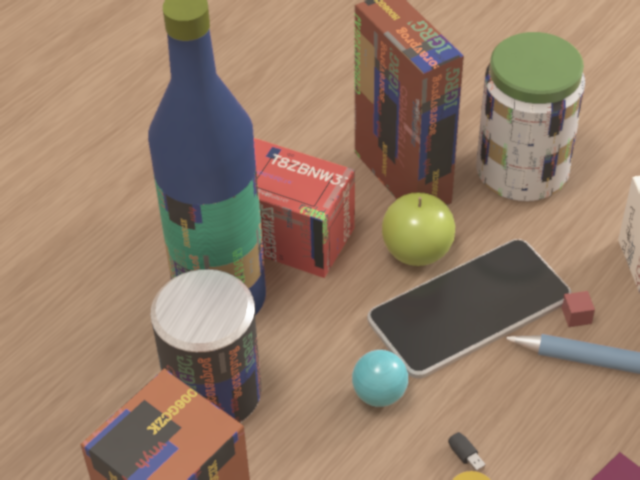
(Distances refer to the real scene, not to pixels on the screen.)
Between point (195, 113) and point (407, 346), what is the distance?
266 millimetres

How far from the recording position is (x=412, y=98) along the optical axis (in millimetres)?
1054

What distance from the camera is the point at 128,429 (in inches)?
30.97

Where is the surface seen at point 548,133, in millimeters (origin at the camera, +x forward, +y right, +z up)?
(1094, 187, 87)

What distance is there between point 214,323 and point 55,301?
212 millimetres

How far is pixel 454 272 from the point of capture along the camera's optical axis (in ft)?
3.607

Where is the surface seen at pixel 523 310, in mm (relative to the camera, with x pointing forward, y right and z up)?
(1072, 163, -57)

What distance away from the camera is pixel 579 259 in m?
1.117

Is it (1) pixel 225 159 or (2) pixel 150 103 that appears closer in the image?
(1) pixel 225 159

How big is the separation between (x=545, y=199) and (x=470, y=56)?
195mm

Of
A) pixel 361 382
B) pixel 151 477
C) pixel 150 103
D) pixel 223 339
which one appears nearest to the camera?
pixel 151 477

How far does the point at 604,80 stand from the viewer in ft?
4.135

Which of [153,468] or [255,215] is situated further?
[255,215]

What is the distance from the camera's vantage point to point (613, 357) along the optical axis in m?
1.031

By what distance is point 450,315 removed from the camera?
3.511ft

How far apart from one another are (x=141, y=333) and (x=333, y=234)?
0.175 meters

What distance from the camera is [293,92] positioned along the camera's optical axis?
1258 mm
